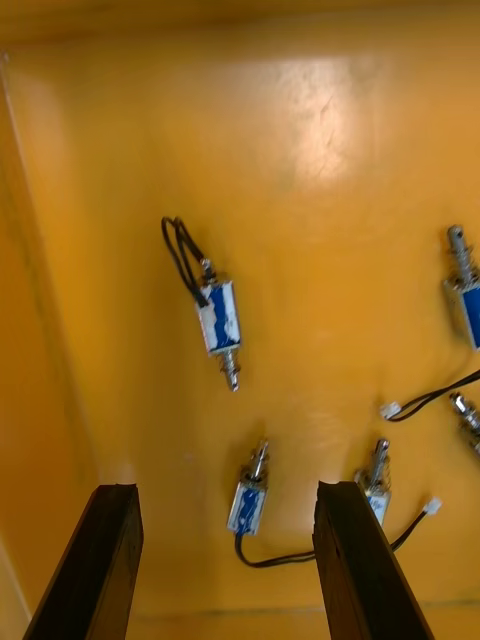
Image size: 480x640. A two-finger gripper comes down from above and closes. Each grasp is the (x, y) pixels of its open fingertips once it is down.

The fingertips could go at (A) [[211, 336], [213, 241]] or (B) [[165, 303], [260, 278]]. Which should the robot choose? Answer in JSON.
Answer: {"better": "B", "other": "finger_hits_object"}

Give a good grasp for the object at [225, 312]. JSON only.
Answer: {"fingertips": [[179, 333], [267, 300]]}

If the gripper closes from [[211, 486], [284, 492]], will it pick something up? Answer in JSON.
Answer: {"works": true}

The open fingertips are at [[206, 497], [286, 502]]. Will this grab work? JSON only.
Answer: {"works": true}

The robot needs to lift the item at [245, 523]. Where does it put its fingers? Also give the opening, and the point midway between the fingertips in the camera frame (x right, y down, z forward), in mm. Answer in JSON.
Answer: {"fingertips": [[208, 495], [283, 505]], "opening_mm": 39, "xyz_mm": [8, 98, 202]}

